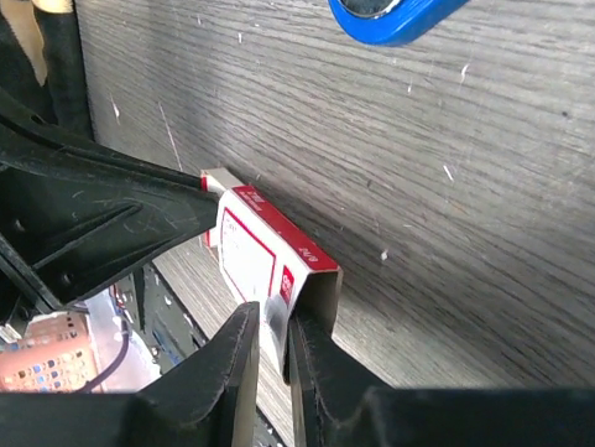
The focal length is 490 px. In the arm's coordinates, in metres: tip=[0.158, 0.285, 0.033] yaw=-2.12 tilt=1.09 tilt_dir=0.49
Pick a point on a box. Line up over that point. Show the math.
Box: pixel (271, 265)
Spot straight below the gripper: (278, 312)
Error right in the picture ≈ -0.006 m
Error up in the picture ≈ 0.012 m
Picture right, in the arm's axes = (cos(yaw), sin(yaw)) = (cos(-2.12), sin(-2.12)) = (-0.522, -0.853)
Picture up, in the arm's axes = (-sin(yaw), cos(yaw)) = (0.853, -0.522)
Move = error right * picture right + error up * picture up = -0.006 * (-0.522, -0.853) + 0.012 * (0.853, -0.522) = (0.013, -0.001) m
Goal = tip + move = (0.158, 0.285) + (0.013, -0.001) = (0.171, 0.284) m
Distance to move = sqrt(0.013^2 + (-0.001)^2) = 0.013 m
Lined up to begin with (within 0.02 m)? 0.013 < 0.02, so yes
